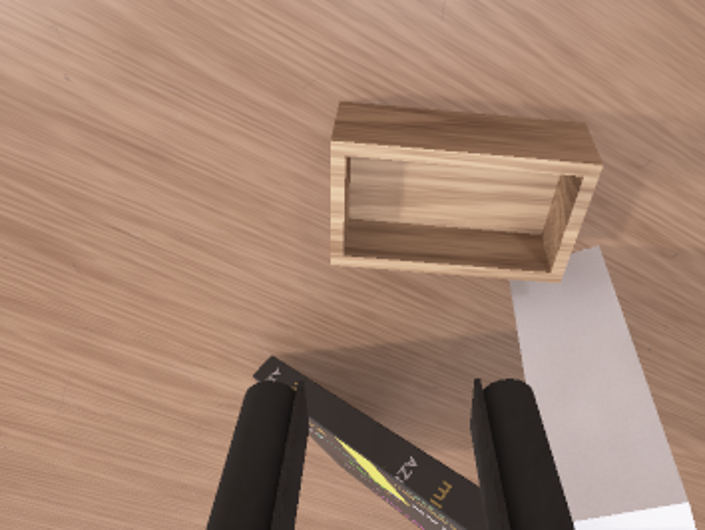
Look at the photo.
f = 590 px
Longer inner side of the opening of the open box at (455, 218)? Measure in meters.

Around 0.060 m

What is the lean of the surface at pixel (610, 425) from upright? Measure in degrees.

Around 0 degrees

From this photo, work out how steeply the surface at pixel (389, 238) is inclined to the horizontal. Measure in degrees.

Around 90 degrees

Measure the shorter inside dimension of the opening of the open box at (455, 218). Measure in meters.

Around 0.032 m

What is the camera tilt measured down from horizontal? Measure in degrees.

Around 49 degrees

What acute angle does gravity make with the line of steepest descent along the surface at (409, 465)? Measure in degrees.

Around 0 degrees

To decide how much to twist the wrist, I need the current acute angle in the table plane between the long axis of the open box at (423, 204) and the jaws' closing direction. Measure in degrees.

Around 4 degrees

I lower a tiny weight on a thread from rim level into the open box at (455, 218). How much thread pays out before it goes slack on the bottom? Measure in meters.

Around 0.018 m

